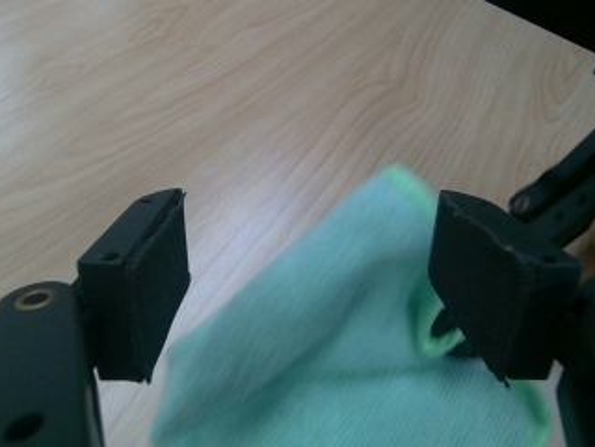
Which object, the spot at pixel x=573, y=32 or the spot at pixel x=346, y=181, has more distance to the camera?
Ranking the spot at pixel x=573, y=32 and the spot at pixel x=346, y=181 by depth, the farther comes out as the spot at pixel x=573, y=32.

How far does the camera sit from the spot at pixel x=82, y=97?
The spot at pixel x=82, y=97 lies at roughly 23.8 cm from the camera.

how far apart the spot at pixel x=82, y=97 and the spot at pixel x=480, y=371
Going straight from the spot at pixel x=82, y=97 to the spot at pixel x=480, y=371 covers 26.4 cm.

